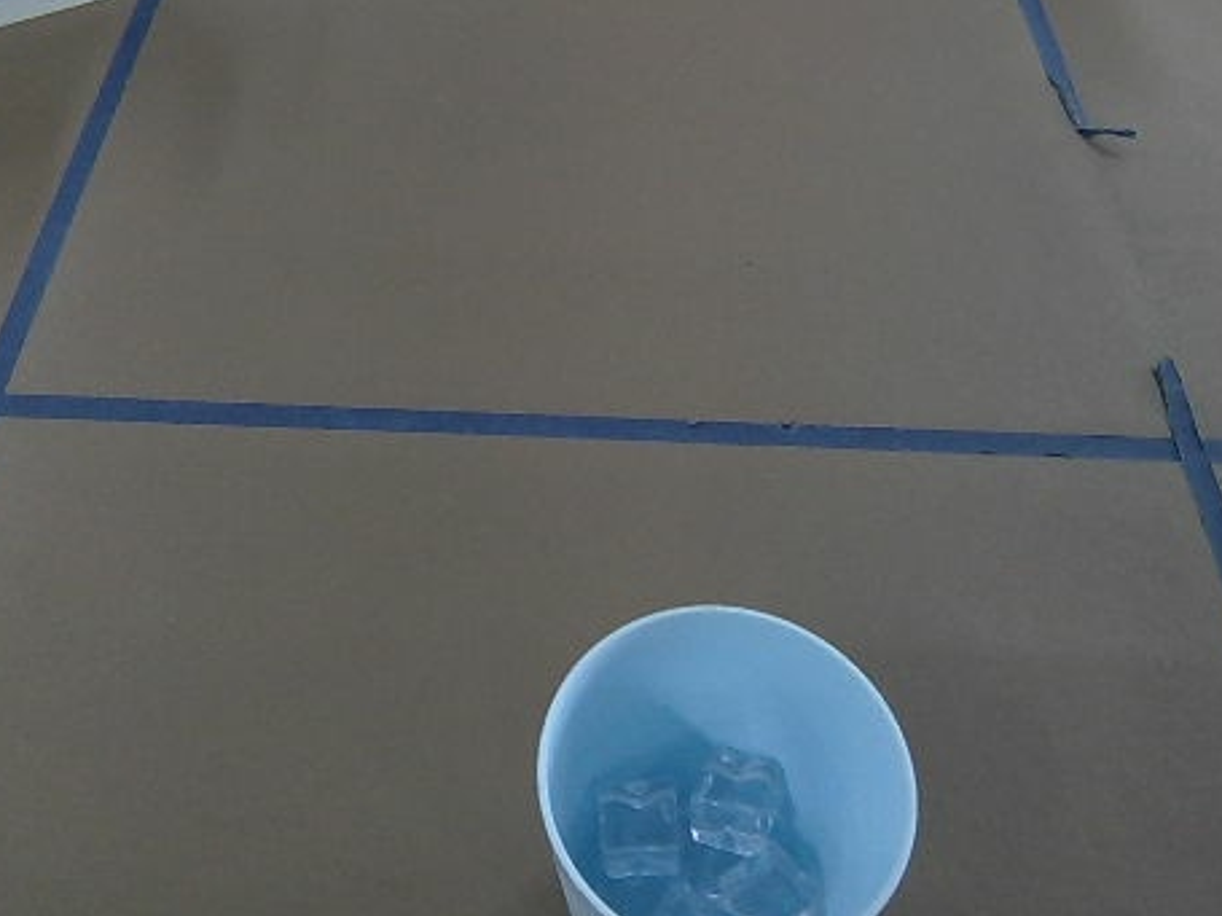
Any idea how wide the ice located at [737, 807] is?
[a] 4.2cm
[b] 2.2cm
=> b
